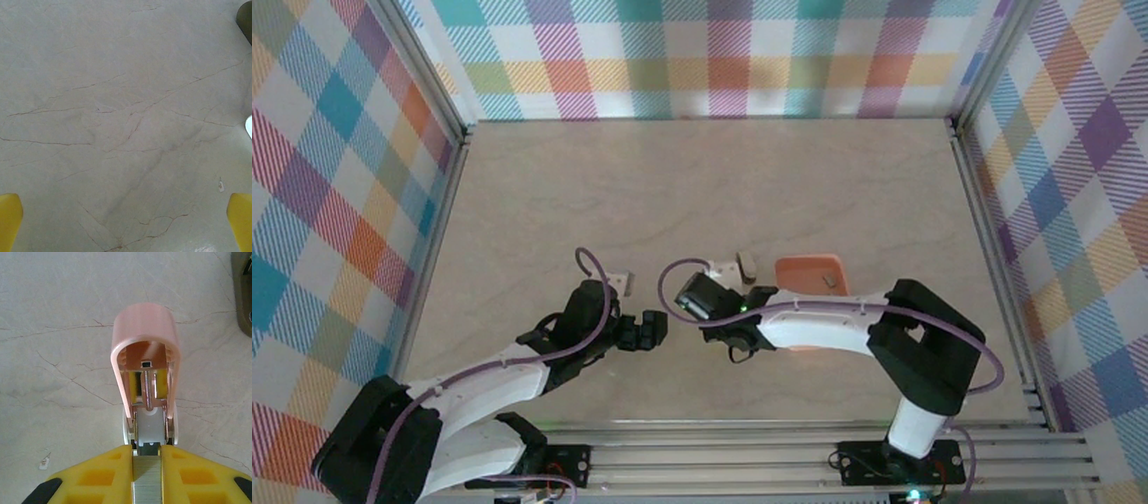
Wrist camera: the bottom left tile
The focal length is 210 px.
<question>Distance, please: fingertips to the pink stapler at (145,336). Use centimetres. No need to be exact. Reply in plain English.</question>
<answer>From the end effector fingertips to the pink stapler at (145,336) it is 6 centimetres.</answer>
